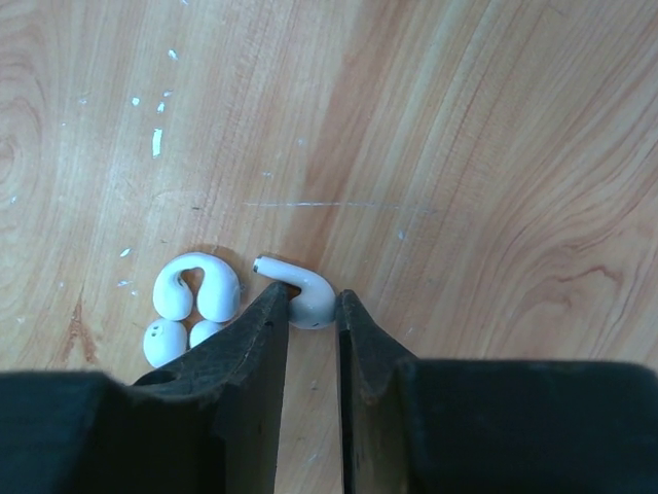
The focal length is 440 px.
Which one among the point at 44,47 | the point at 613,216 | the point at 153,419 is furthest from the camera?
the point at 613,216

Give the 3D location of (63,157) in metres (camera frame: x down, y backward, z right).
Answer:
(-0.028, -0.137, -0.083)

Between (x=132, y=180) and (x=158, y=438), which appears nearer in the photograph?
(x=158, y=438)

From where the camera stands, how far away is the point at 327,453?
172 millimetres

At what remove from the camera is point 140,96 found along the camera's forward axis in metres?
0.133

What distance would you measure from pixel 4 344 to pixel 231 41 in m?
0.130

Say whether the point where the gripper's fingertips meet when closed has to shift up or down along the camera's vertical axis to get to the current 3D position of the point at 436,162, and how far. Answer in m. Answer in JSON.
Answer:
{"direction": "up", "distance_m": 0.045}

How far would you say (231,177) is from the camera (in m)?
0.141

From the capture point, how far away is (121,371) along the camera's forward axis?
0.520ft

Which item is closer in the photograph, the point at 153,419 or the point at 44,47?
the point at 153,419

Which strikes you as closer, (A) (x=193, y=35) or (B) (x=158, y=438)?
(B) (x=158, y=438)

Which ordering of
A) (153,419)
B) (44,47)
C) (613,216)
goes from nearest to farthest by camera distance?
1. (153,419)
2. (44,47)
3. (613,216)

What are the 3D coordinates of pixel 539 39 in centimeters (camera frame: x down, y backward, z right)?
(-6.3, -13.3, 6.4)

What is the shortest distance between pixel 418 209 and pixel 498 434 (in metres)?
0.119

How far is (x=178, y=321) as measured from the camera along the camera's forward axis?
147mm

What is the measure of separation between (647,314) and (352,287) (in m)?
0.109

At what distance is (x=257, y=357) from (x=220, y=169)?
0.067 meters

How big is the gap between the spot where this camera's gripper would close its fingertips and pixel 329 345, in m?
0.021

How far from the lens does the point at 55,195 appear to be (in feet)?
0.460

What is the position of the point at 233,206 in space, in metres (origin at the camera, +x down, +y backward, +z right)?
(-0.013, -0.144, -0.031)

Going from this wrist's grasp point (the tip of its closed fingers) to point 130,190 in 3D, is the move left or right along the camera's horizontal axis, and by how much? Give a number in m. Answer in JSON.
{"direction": "left", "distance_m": 0.058}

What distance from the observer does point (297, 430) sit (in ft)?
0.552

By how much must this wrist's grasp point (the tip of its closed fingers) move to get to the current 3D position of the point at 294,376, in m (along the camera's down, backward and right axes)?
(0.030, -0.012, -0.007)

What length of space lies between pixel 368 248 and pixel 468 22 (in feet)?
0.249

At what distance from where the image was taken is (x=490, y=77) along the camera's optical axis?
0.136 meters

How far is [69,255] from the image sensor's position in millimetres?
146

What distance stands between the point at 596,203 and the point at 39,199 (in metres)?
0.184
